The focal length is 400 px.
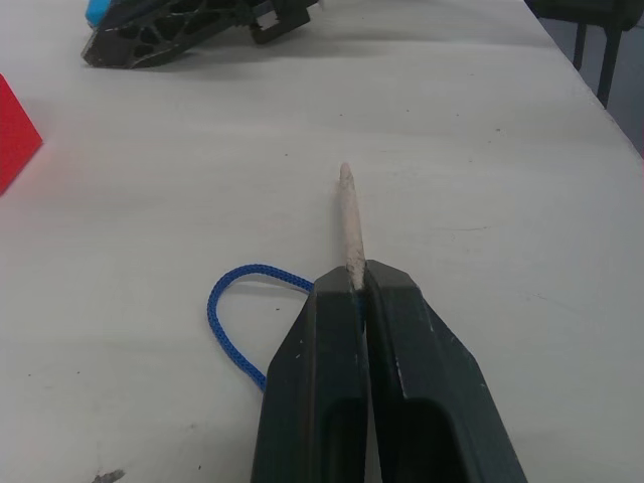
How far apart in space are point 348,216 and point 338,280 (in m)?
0.028

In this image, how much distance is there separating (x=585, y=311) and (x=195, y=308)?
10.0 centimetres

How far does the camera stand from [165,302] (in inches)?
4.04

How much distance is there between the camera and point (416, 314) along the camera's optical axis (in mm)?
71

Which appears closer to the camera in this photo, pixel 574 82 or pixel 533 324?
pixel 533 324

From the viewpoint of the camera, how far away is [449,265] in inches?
4.33

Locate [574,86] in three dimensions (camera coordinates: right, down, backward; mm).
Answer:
(116, -71, -181)

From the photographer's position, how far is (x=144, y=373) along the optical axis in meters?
0.091

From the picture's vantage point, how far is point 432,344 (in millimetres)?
66

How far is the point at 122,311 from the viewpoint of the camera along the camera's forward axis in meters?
0.101

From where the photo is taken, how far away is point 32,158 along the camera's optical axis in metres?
0.144

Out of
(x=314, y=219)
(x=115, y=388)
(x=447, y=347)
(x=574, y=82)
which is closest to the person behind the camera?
(x=447, y=347)

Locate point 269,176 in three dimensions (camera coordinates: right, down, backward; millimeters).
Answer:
(-18, -21, -134)

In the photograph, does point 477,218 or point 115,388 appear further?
point 477,218

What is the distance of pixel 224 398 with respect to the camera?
87 millimetres

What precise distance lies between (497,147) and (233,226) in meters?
0.100

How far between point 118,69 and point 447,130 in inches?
5.97

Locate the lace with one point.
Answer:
(211, 313)
